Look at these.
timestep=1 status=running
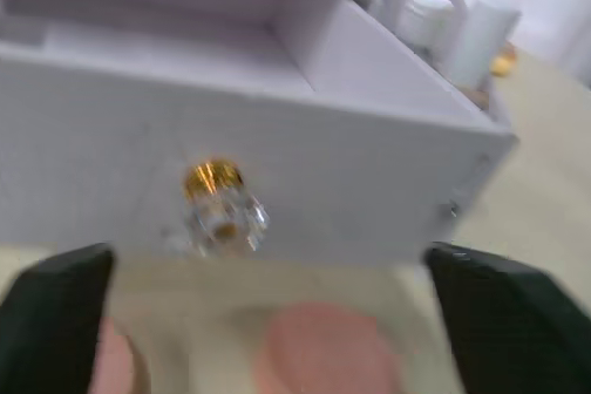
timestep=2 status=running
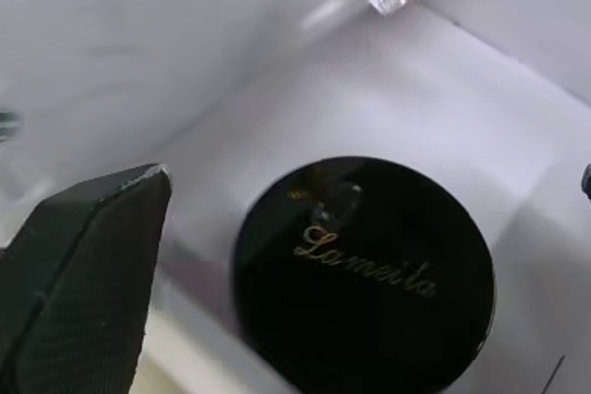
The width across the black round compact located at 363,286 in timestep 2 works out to 4.2 centimetres.
